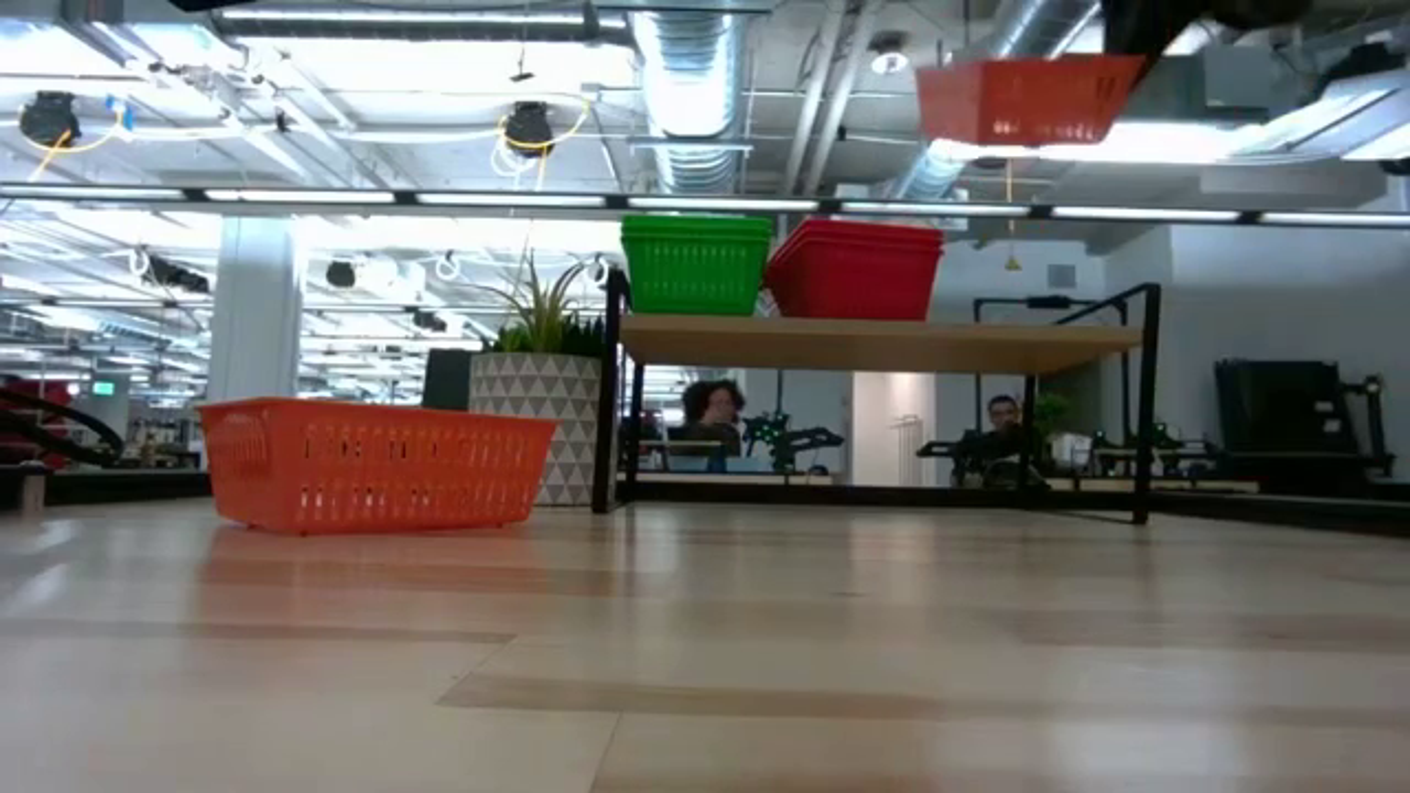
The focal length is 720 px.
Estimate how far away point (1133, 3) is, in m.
0.45
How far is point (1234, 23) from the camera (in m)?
0.50
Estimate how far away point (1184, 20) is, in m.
0.45
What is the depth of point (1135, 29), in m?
0.46
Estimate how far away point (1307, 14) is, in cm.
45.0
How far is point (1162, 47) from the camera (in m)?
0.46
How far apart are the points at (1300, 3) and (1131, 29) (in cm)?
10.0
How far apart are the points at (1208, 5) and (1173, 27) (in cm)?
2.1
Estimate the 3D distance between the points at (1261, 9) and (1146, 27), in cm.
9.7
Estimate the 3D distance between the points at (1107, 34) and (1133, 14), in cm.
2.7
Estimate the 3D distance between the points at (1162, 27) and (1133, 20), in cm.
2.3
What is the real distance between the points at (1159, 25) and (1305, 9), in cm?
8.3
